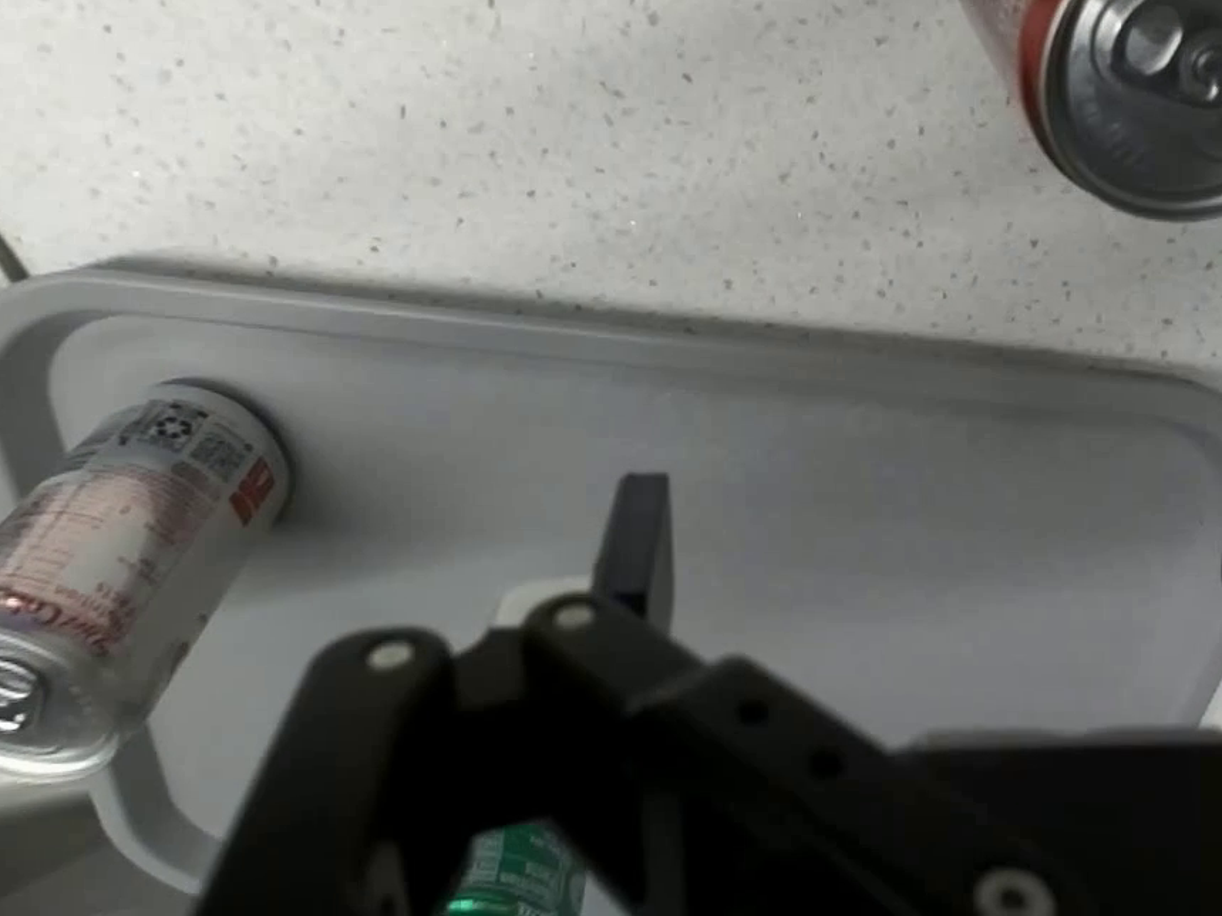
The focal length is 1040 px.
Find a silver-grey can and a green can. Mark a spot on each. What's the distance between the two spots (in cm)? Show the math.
Silver-grey can: at (118, 561), depth ≈ 26.1 cm
Green can: at (521, 868), depth ≈ 31.7 cm
Offset in the image plane ≈ 13.6 cm
Depth offset = 31.7 - 26.1 = 5.6 cm
Straight-line distance = sqrt(offset in the image plane^2 + depth offset^2) = sqrt(13.6^2 + 5.6^2) = 14.7 cm
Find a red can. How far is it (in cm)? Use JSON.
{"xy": [1201, 49], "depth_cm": 16.5}
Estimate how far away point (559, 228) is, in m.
0.298
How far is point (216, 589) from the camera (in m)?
0.294
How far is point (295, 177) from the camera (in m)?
0.292
